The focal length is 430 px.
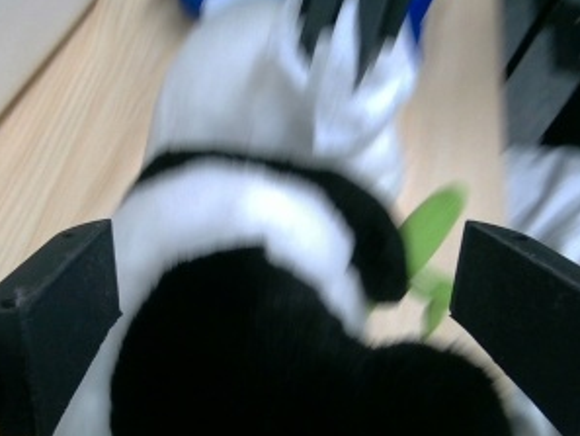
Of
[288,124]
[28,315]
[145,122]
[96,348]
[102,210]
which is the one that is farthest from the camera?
[145,122]

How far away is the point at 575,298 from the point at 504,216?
0.815 feet

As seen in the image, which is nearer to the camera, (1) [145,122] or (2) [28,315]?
(2) [28,315]

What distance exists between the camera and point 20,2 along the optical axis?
9.46 inches

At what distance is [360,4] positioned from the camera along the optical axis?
0.142 meters

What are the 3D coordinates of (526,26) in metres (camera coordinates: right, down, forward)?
(0.674, -0.551, 1.277)

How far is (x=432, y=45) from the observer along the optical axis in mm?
344

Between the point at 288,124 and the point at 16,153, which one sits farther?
the point at 16,153

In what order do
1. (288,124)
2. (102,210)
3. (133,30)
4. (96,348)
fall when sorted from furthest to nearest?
1. (133,30)
2. (102,210)
3. (288,124)
4. (96,348)

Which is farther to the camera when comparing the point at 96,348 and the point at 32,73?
the point at 32,73

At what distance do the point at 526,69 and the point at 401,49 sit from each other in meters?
1.263

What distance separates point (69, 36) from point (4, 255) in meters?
0.172

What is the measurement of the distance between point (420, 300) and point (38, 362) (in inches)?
8.92

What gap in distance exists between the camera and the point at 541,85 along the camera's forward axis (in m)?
1.198

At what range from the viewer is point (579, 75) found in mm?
1225

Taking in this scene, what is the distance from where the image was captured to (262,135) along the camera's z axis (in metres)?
0.156

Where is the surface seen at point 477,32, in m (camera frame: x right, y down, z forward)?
(0.150, -0.150, 0.355)

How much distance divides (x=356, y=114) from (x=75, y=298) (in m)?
0.111

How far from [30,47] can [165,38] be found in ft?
0.312

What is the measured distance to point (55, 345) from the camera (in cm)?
6.8

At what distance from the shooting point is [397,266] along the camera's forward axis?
15.8 cm

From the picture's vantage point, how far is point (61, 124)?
274 mm

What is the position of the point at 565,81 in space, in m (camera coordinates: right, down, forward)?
(0.739, -0.371, 1.214)
